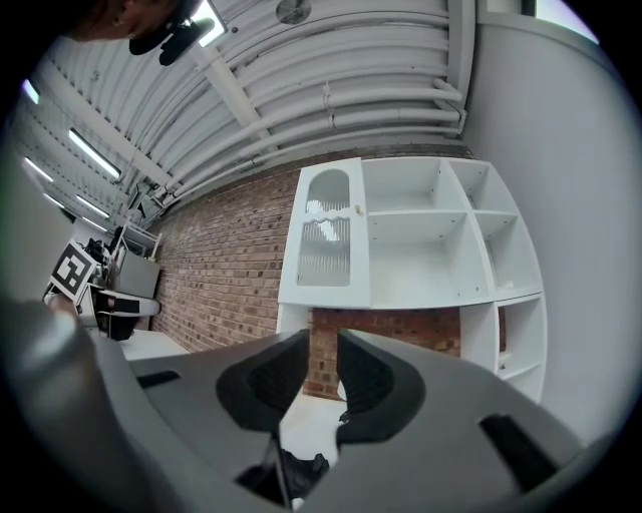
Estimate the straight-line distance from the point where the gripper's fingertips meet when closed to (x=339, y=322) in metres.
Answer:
0.68

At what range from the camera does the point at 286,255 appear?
547 millimetres

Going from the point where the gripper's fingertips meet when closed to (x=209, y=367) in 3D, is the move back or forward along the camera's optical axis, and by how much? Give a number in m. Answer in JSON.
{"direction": "back", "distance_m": 0.064}

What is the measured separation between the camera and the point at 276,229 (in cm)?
105.2

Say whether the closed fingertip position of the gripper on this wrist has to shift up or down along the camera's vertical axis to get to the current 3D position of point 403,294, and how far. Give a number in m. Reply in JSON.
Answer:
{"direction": "down", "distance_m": 0.121}

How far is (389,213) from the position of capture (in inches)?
20.36

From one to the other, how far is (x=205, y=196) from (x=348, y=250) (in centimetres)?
222.4

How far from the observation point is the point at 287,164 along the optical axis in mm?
1353

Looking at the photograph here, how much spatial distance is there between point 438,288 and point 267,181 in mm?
1562

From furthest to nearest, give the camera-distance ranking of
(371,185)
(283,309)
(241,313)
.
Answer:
(241,313) → (371,185) → (283,309)

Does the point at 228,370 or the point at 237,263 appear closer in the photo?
the point at 228,370

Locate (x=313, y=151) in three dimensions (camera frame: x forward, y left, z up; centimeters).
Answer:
(126.8, 11.0, 98.3)

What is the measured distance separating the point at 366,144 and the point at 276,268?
130.1cm

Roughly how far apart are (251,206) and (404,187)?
1212 mm

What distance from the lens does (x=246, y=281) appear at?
3.169ft

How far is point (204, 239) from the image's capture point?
4.278ft

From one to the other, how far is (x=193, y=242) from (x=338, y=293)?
5.801 ft

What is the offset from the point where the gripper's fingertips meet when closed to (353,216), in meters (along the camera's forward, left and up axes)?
(0.422, -0.109, 0.192)

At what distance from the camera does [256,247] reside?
104.6 centimetres

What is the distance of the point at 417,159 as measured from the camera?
58.5 cm

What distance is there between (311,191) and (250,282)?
712 millimetres

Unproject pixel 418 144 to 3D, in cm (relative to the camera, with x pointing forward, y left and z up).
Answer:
(103.7, -82.7, 98.2)

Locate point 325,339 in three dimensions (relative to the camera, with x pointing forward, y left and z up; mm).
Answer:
(706, -2, -419)

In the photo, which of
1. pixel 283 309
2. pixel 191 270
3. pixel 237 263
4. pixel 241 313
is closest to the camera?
pixel 283 309

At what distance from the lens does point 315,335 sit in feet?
2.38

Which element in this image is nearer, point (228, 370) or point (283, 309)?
point (228, 370)

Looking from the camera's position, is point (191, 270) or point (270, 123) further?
point (191, 270)
